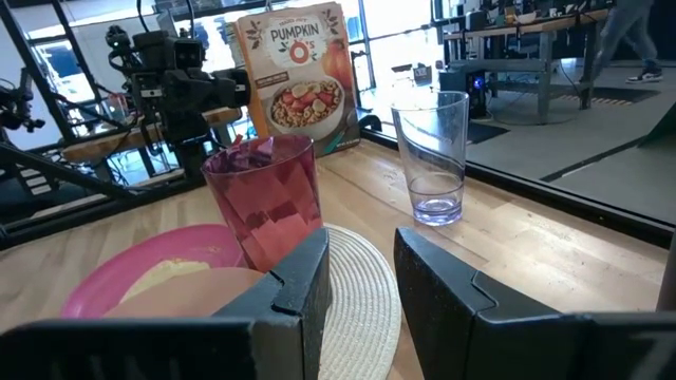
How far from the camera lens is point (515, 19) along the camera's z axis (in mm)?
3349

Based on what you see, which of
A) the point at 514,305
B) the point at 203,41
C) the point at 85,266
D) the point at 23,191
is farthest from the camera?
the point at 23,191

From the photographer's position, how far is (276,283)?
6.9 cm

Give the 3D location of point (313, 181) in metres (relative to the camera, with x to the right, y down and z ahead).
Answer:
(-0.018, -0.008, 0.268)

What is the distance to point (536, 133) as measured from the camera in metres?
3.124

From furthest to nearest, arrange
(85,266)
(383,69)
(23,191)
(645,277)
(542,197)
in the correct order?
1. (383,69)
2. (23,191)
3. (85,266)
4. (542,197)
5. (645,277)

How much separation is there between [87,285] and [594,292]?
517 mm

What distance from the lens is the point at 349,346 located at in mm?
279

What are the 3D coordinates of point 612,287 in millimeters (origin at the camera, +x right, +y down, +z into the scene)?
(232, 81, 285)

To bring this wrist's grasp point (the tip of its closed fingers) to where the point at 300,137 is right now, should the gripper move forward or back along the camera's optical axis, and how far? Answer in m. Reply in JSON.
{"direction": "forward", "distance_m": 0.182}

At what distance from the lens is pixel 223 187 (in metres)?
0.241

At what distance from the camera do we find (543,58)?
3.178m

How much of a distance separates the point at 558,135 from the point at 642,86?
1836 mm

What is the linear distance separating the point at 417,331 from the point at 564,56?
4595 millimetres

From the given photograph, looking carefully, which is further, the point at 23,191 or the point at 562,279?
the point at 23,191

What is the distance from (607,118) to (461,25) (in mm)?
1986

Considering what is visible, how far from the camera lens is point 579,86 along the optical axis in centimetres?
349.3

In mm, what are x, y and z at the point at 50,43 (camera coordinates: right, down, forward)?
(-2378, -1223, 2808)

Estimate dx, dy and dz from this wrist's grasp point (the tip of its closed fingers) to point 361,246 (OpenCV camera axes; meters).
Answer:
(0.019, 0.047, 0.296)

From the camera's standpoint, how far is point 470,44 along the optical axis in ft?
13.242

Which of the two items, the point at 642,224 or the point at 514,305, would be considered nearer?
the point at 514,305

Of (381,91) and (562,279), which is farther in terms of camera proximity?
(381,91)

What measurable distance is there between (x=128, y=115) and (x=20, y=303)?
5.609 feet

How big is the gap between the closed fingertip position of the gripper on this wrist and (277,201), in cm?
14.8

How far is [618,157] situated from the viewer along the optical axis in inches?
95.12

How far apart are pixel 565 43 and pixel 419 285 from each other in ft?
15.150

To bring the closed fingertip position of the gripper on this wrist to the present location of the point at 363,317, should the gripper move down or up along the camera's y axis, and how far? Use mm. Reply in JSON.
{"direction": "down", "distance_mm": 94}
